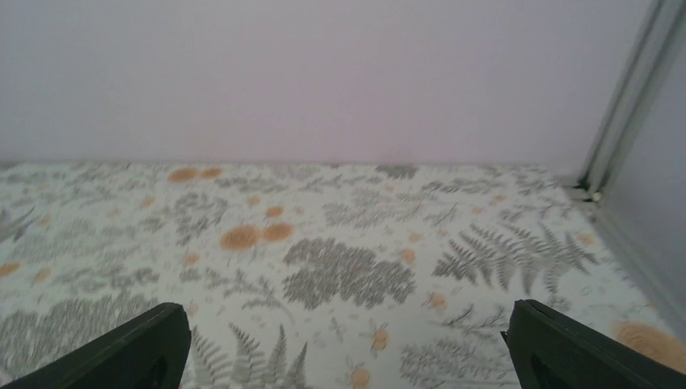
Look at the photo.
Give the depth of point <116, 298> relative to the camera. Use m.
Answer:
It's 0.311 m away.
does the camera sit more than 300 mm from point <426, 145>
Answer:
yes
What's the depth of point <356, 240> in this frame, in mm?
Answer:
Somewhere near 363 mm.
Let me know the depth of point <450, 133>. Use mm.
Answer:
It's 457 mm away.
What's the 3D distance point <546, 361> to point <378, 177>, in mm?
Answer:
Best guess: 388 mm.
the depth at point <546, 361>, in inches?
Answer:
Around 3.1 in.
